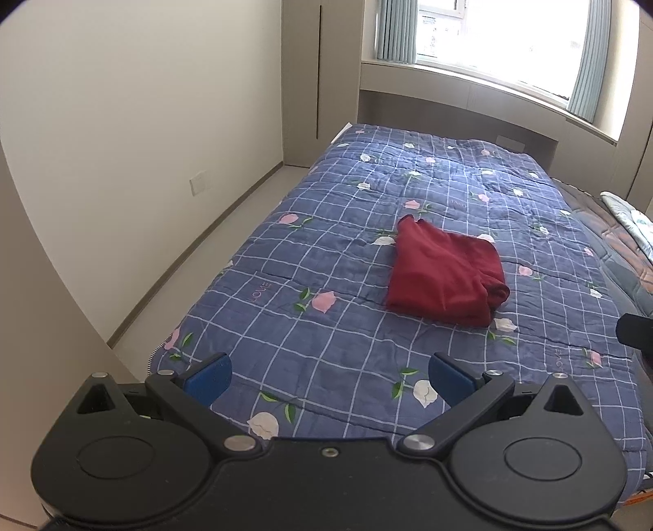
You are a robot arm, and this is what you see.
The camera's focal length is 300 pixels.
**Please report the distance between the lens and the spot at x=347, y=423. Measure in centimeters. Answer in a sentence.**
The depth is 40.7 centimetres.

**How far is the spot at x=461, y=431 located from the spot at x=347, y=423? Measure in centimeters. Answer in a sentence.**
They're about 38.0 centimetres apart.

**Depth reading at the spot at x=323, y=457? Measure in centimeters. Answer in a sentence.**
It's 5.7 centimetres away.

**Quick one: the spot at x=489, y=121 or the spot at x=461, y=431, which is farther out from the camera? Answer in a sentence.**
I think the spot at x=489, y=121.

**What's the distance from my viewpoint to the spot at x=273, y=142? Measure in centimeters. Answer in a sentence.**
Its depth is about 203.7 centimetres.

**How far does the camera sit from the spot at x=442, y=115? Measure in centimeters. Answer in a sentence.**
Its depth is about 201.0 centimetres.

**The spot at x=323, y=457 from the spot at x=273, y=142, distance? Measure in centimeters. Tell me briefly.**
Estimated: 228.0 centimetres.

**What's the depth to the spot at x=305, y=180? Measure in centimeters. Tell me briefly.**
Roughly 95.5 centimetres from the viewpoint.

